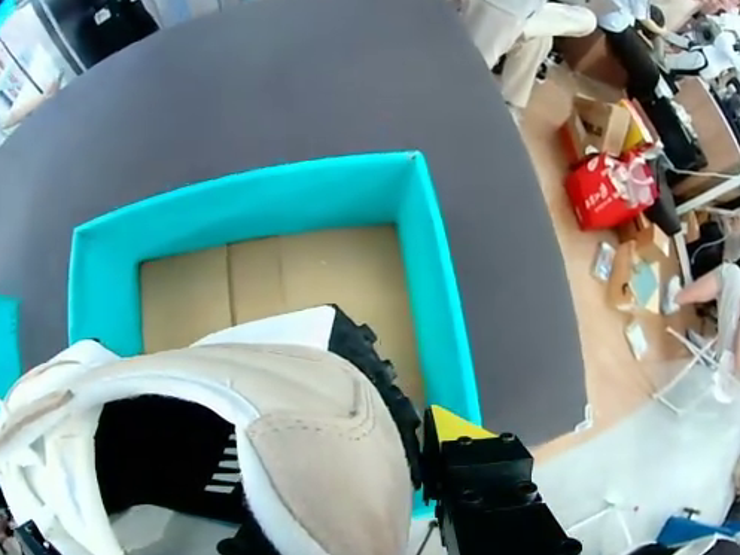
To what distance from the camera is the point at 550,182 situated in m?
1.300

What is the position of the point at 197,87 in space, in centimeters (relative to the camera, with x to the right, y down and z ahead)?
(-32.0, -34.1, 42.9)

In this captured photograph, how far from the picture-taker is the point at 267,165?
399 millimetres

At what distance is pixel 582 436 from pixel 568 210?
1087 millimetres

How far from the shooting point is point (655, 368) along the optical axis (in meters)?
1.150

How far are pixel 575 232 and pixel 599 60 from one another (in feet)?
4.754

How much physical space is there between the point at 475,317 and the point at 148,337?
1.398ft

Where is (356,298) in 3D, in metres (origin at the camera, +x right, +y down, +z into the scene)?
(-0.016, 0.024, 0.362)

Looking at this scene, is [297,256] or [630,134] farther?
[630,134]

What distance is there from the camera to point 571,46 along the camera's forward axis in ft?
4.682

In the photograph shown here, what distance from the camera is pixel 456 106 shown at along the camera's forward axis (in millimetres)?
443

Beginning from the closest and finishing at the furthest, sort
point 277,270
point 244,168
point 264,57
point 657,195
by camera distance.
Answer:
point 277,270 → point 244,168 → point 264,57 → point 657,195

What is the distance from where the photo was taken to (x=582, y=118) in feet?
3.806

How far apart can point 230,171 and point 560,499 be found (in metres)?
1.696

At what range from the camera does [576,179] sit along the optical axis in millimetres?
1200

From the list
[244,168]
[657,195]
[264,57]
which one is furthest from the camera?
[657,195]

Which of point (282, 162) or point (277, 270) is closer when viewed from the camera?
point (277, 270)

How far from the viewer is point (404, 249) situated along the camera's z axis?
362 millimetres

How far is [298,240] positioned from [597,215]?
4.445ft

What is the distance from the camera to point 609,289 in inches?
47.24

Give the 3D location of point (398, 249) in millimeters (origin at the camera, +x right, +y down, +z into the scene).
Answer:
(34, -34, 378)

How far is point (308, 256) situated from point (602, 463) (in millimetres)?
1662

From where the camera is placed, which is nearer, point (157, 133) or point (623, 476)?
point (157, 133)
